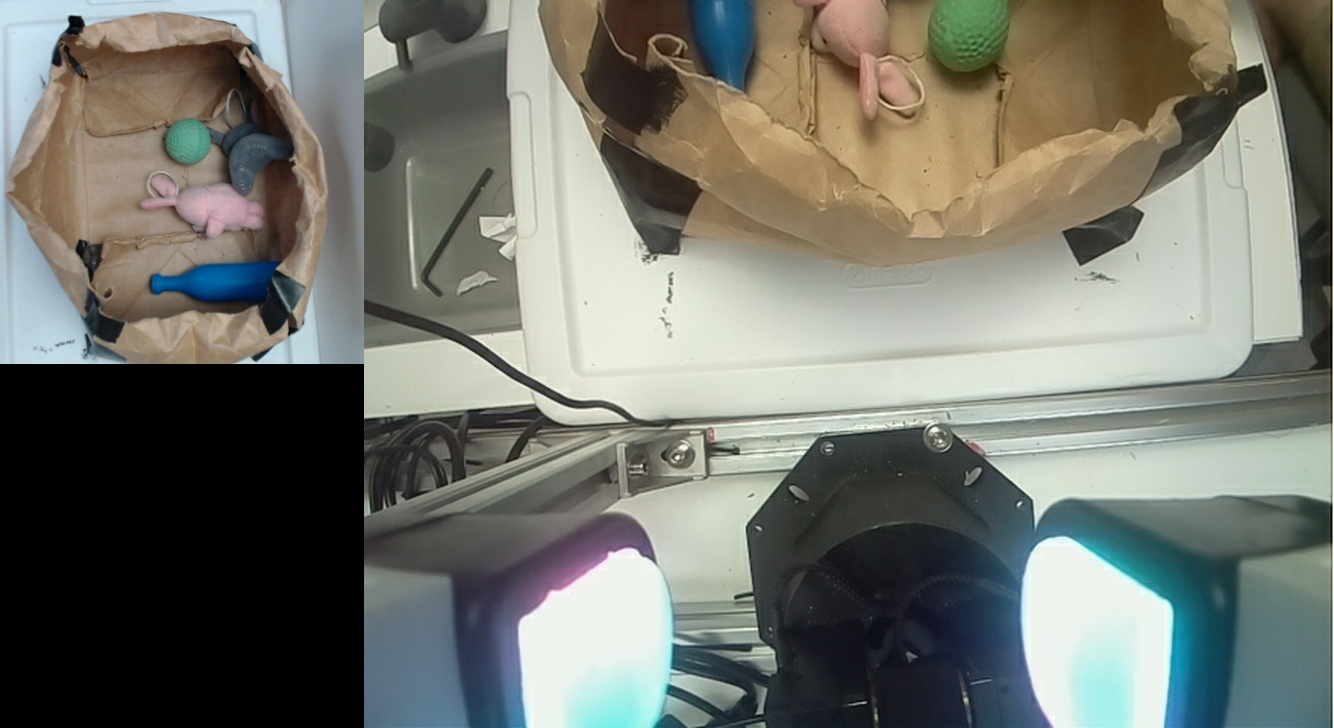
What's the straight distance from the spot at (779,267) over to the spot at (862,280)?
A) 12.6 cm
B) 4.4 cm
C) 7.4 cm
B)
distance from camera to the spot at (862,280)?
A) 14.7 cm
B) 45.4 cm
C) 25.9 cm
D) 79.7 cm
C)
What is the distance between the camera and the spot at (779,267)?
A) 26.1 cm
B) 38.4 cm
A)
